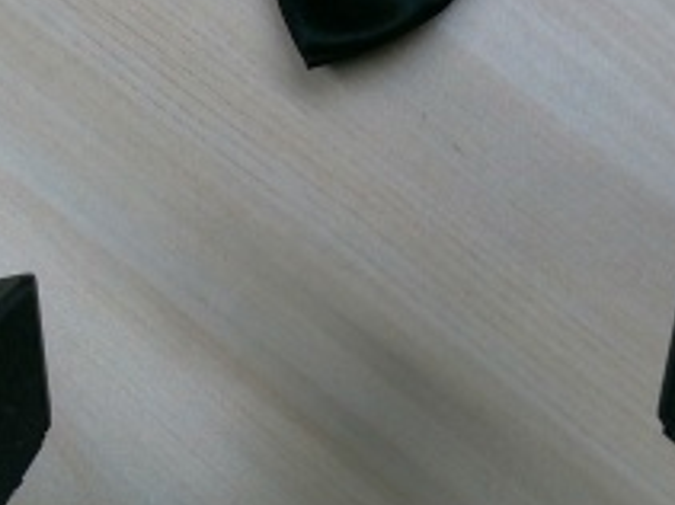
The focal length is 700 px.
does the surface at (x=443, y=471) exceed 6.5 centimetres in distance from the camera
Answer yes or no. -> Yes
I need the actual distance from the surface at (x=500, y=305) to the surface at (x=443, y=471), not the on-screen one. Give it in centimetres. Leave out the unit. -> 3.8
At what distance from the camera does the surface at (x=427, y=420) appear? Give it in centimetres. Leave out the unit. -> 15.1
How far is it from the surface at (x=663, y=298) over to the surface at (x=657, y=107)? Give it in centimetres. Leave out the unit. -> 4.1
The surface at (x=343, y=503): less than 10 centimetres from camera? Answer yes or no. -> No
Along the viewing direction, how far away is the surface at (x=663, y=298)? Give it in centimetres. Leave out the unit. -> 15.1
